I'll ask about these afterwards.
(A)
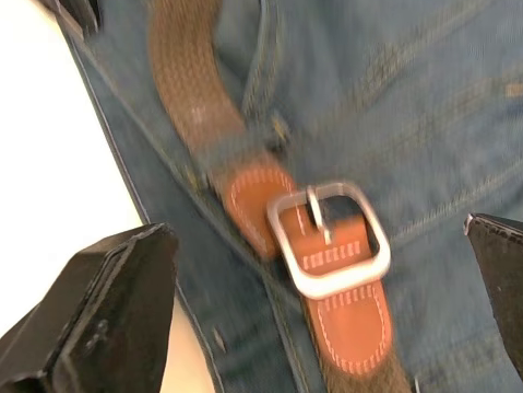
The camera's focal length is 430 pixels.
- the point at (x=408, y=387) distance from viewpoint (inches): 6
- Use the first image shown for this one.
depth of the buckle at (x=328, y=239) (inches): 6
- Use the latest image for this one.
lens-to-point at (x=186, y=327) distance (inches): 7
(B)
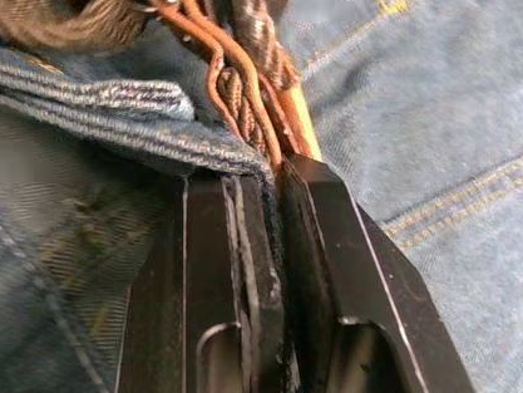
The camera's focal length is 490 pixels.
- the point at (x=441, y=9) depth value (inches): 8
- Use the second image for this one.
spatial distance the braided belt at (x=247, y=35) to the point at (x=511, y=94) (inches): 6
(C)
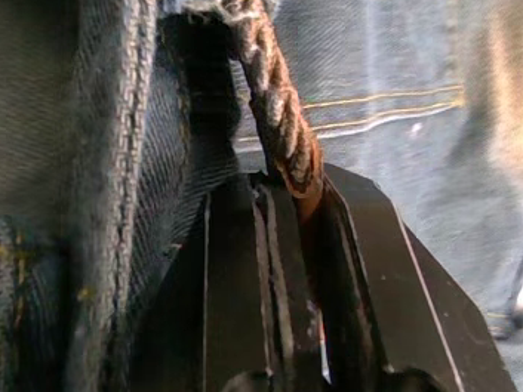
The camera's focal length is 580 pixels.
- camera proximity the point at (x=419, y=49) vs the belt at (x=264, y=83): belt at (x=264, y=83)
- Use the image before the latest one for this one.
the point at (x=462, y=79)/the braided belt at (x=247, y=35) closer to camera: braided belt at (x=247, y=35)
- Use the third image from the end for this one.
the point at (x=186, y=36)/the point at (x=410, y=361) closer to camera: point at (x=410, y=361)
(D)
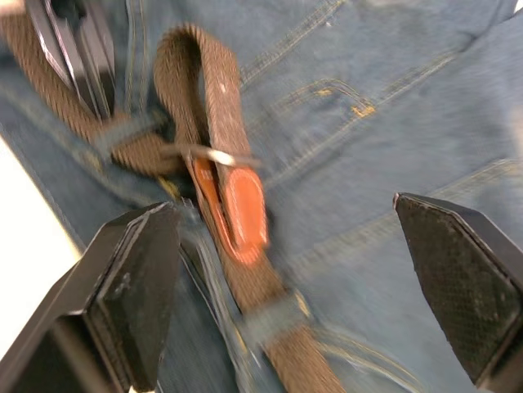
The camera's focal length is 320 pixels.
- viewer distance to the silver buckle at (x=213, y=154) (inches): 6
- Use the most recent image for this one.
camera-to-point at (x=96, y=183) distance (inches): 7
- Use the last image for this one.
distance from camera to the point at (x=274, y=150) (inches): 9
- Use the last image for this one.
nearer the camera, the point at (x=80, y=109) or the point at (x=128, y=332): point at (x=128, y=332)
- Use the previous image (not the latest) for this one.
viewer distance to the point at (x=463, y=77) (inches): 9
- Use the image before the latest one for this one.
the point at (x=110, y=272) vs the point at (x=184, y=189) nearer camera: point at (x=110, y=272)
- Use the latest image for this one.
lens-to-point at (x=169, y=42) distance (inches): 7
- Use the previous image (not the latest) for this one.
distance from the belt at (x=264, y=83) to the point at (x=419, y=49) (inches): 6
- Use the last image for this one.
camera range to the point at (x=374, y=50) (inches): 11
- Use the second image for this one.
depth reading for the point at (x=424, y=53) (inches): 8
